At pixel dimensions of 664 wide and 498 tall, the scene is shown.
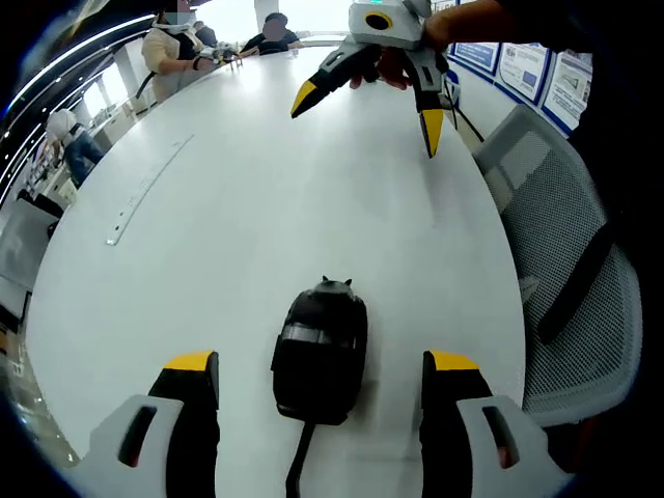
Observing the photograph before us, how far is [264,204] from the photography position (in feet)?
0.84

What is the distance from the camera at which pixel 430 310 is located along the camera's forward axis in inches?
7.40

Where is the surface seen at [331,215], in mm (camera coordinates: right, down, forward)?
(5, -41, 245)

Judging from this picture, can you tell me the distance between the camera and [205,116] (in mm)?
442

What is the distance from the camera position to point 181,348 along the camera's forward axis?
0.17 m

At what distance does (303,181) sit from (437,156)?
225mm

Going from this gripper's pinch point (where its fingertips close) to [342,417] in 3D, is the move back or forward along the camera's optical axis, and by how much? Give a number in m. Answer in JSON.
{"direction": "back", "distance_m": 0.025}

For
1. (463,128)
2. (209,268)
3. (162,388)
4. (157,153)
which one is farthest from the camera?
(463,128)

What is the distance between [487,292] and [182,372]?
0.888 ft

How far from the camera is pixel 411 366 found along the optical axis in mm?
163

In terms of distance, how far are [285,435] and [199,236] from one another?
236 mm

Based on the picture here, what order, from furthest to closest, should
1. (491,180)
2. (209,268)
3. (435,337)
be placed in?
1. (491,180)
2. (209,268)
3. (435,337)

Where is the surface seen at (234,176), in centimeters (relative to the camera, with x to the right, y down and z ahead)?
(-13.4, -11.0, 28.9)

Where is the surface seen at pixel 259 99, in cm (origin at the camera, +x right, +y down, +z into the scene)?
(-17.8, -40.8, 46.2)

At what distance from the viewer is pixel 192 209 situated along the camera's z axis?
263 millimetres

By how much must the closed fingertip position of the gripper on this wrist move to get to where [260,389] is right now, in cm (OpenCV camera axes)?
(-6.0, 5.9, 4.0)

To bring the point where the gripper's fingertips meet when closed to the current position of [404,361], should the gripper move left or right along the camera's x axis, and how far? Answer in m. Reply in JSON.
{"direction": "right", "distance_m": 0.064}

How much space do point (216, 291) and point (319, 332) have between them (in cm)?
15.2

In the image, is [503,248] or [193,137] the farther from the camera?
[193,137]

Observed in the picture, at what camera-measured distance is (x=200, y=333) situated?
0.589 ft

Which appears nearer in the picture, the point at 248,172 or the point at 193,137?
the point at 248,172

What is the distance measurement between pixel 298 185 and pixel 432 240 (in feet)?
0.58

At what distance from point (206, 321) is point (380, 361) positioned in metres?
0.17

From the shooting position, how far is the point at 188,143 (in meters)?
0.37

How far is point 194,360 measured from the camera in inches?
3.39

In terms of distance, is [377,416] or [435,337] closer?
[377,416]

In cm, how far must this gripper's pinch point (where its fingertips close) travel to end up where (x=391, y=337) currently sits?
8.4
